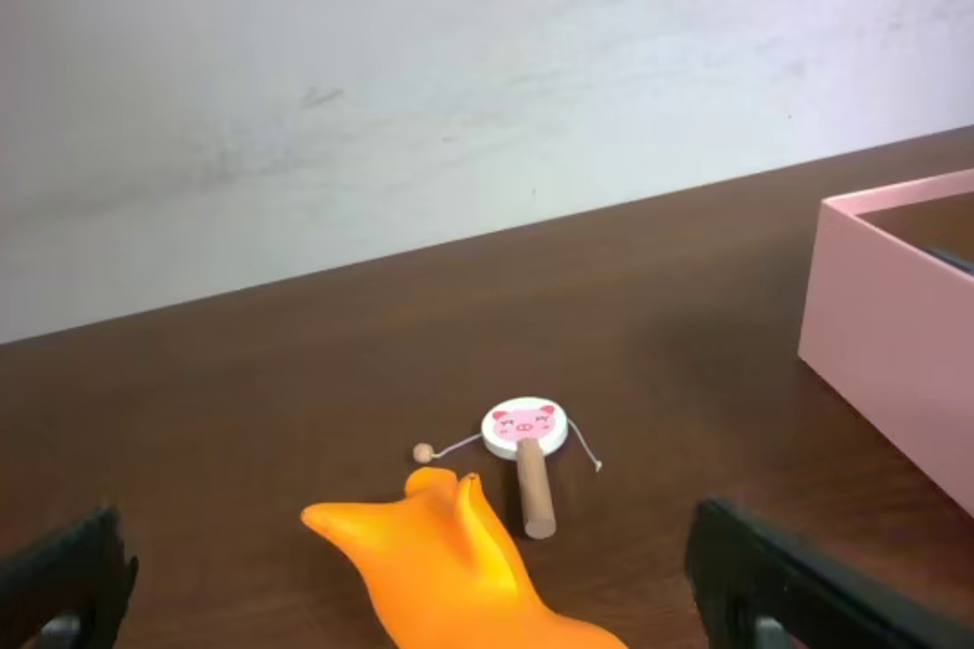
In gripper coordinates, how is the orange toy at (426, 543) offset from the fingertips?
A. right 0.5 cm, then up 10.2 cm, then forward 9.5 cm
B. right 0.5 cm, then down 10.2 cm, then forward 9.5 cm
B
